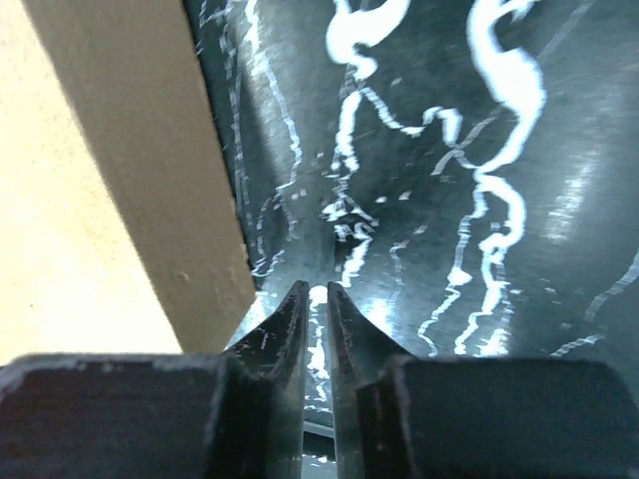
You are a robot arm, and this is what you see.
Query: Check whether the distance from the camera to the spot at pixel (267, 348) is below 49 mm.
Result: no
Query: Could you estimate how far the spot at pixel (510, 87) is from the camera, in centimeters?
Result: It's roughly 11.3 cm from the lens.
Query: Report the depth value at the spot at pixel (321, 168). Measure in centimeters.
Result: 13.8 cm, roughly.
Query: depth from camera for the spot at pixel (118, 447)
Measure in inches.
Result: Maybe 1.2 in.
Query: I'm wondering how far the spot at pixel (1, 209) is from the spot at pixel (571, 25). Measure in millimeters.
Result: Approximately 162 mm.
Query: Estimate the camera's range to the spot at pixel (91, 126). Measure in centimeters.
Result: It's 9.0 cm away.
